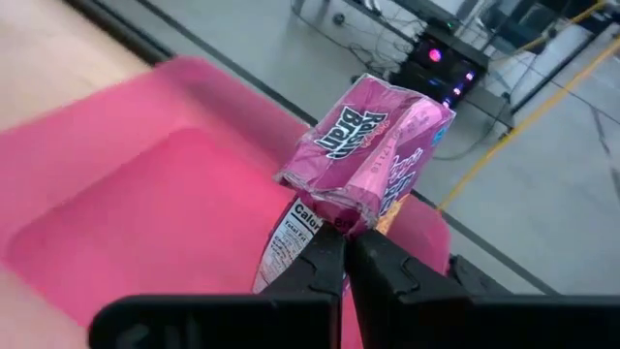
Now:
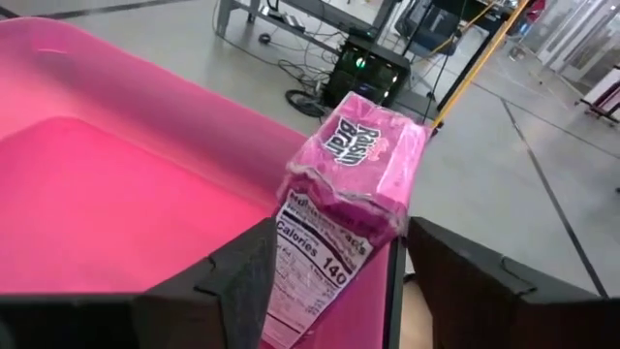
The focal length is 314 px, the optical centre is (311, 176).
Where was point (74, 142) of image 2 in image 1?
[195, 151]
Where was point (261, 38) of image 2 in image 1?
[335, 18]
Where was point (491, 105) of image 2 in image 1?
[578, 113]
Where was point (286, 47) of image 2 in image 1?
[359, 29]
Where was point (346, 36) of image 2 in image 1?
[424, 25]
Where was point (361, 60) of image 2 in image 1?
[436, 53]
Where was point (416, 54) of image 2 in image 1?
[498, 50]
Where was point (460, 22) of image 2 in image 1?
[559, 19]
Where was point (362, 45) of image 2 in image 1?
[440, 37]
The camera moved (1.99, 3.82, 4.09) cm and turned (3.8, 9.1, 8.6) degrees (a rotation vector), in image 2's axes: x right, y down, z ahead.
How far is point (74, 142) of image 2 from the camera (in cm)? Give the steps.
Match in image 1: (195, 151)
Lens distortion: small
Corrected for the turn = (195, 151) rotated by (-3.8, -9.1, -8.6) degrees = (134, 194)
Shift in x = 134 - 74 = 60 px
Pixels from centre = 134 - 311 = -177 px
Depth = (focal length * move right - pixels from centre * move ahead) / shift = (314 * 1.99 - (-177) * 4.09) / 60 = (624.86 - (-723.93)) / 60 = 1348.79 / 60 = 22.5 cm
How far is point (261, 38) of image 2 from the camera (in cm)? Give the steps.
Match in image 1: (335, 18)
Lens distortion: small
Corrected for the turn = (335, 18) rotated by (-3.8, -9.1, -8.6) degrees = (263, 44)
Shift in y = 44 - 38 = 6 px, too small to triangulate
Estimated depth ≈ 281.2 cm
